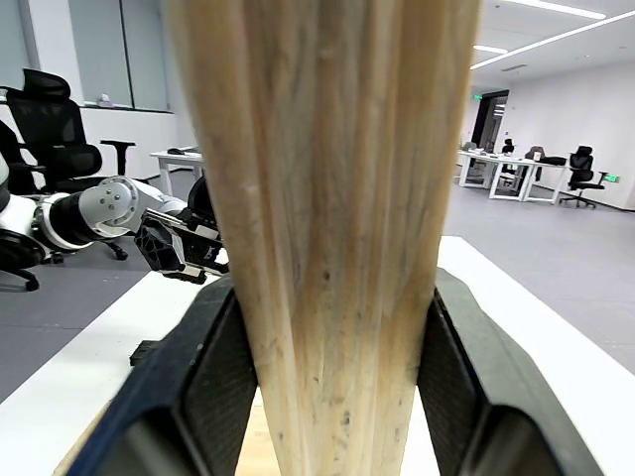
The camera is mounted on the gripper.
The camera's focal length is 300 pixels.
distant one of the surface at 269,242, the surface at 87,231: surface at 87,231
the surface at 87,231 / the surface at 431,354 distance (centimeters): 39.6
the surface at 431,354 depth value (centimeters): 6.7
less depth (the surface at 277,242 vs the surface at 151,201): surface at 277,242
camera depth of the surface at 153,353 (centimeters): 5.7
